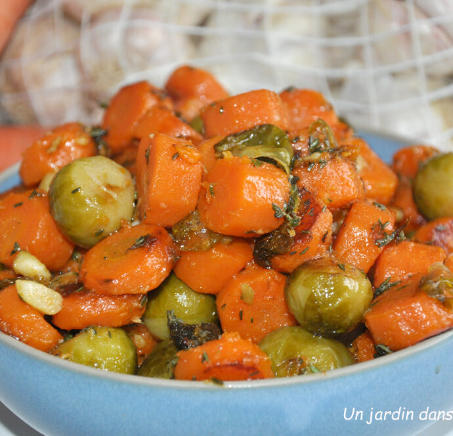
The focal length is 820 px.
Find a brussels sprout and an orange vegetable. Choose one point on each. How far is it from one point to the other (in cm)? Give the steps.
Brussels sprout: pixel (302, 352), depth ~ 24.1 cm
Orange vegetable: pixel (224, 361), depth ~ 22.4 cm
Offset in the image plane ~ 2.3 cm
Depth offset = 24.1 - 22.4 = 1.7 cm
Distance = sqrt(offset in the image plane**2 + depth offset**2) = sqrt(2.3**2 + 1.7**2) = 2.9 cm
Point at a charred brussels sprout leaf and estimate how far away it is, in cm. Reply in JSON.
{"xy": [259, 145], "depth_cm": 26.2}
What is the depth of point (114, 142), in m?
0.304
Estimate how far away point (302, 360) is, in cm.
23.8
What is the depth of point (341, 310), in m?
0.243
